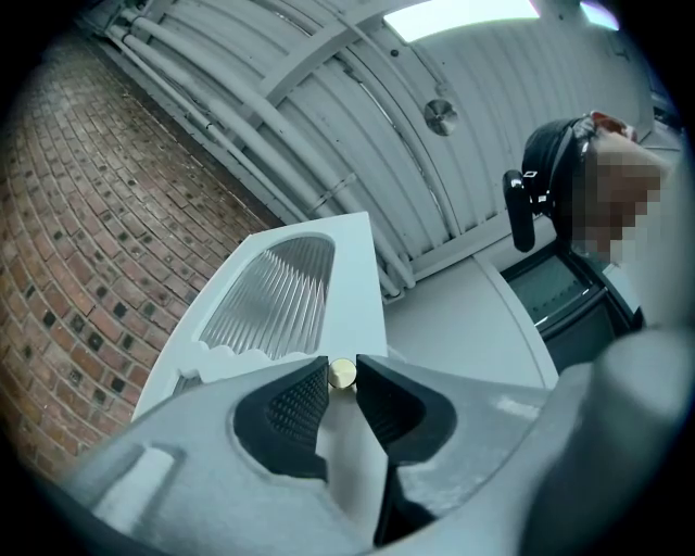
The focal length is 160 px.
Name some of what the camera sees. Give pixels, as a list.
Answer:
- small brass knob (342, 371)

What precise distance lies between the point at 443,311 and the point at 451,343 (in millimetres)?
285

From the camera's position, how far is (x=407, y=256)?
62.77 inches

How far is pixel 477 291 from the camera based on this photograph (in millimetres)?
1106

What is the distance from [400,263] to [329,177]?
2.458 feet

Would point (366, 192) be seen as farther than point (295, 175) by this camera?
Yes

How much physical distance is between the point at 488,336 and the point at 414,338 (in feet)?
1.843

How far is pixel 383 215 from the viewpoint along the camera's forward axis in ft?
4.468

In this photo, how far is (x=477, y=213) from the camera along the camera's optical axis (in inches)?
48.44

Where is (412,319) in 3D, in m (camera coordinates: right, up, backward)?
(0.600, -0.401, -1.371)

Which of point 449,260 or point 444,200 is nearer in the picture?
point 444,200

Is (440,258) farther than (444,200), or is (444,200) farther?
(440,258)

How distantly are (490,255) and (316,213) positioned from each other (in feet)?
4.856

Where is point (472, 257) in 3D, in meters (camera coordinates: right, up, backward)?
(1.190, 0.157, -1.293)

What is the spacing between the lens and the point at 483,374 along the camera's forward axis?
75.8 cm

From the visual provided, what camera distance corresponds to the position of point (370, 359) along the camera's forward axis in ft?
0.311

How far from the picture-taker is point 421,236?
1.462 meters

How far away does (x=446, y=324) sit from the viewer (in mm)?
1137
